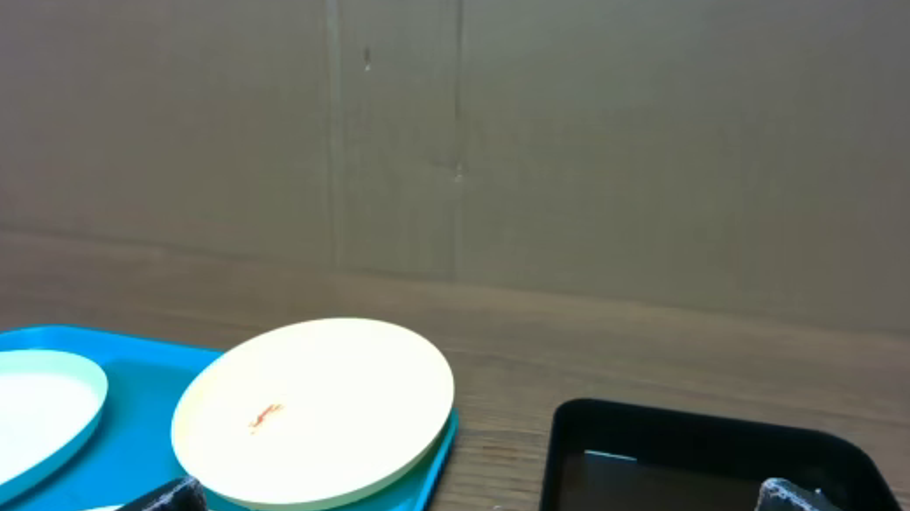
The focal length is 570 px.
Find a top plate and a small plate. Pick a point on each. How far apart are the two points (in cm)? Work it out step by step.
Top plate: at (310, 417), depth ≈ 40.3 cm
Small plate: at (14, 399), depth ≈ 41.6 cm
Gap across the image ≈ 22.4 cm
Depth gap = 41.6 − 40.3 = 1.3 cm
Straight-line distance = √(gap across the image² + depth gap²) = √(22.4² + 1.3²) = 22.4 cm
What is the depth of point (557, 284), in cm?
64.0
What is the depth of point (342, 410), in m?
0.409
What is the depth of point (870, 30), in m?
0.487
